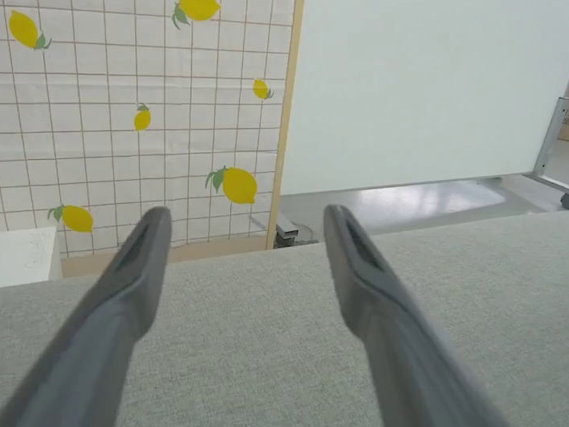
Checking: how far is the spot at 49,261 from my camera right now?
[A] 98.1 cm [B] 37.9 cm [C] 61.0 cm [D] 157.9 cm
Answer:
C
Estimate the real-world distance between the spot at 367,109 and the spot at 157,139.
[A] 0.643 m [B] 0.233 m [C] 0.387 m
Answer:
A
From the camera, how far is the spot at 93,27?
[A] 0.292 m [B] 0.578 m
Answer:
B
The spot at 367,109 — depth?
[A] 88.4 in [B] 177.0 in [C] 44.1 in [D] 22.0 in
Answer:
C
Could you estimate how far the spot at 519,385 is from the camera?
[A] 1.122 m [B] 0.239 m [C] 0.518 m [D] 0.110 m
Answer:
B
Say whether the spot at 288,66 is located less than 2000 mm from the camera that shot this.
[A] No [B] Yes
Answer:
B
